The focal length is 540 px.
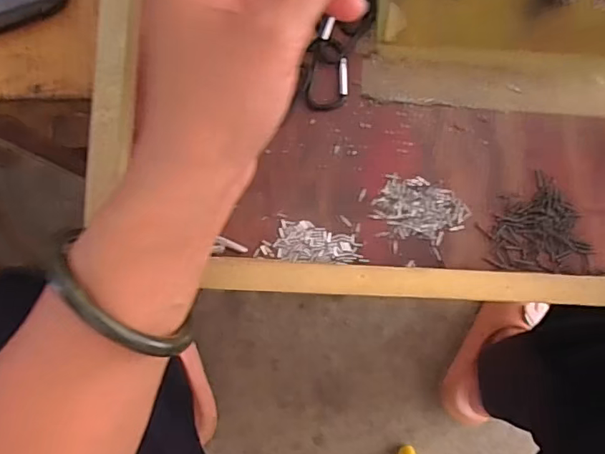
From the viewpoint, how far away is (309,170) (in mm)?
317

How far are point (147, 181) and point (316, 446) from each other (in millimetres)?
699

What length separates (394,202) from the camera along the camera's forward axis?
0.320m

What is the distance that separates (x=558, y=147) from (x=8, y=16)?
1.107ft

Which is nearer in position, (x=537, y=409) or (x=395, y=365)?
(x=537, y=409)

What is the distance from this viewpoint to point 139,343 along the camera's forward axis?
0.712 feet

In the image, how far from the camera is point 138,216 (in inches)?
7.95

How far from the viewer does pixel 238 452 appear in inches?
30.40

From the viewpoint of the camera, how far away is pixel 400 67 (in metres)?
0.326

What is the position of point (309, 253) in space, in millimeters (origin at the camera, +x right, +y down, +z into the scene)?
(4, 15, 314)

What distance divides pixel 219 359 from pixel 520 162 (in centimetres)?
56.9

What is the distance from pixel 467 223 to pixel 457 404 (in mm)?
530

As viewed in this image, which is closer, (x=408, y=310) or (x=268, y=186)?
(x=268, y=186)

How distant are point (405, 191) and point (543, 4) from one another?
12.4cm

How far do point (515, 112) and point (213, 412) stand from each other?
573 millimetres

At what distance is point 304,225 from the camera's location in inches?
12.39

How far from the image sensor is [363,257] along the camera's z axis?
0.316m

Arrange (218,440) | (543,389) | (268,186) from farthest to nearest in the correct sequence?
(218,440), (543,389), (268,186)

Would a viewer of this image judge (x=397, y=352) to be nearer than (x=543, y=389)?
No

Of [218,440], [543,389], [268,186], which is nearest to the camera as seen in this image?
[268,186]

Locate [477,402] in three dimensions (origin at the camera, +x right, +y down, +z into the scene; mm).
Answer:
(240, 241, 734)

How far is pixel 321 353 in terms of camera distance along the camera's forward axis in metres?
0.811

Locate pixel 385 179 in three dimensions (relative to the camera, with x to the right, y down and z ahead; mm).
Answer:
(50, -28, 321)
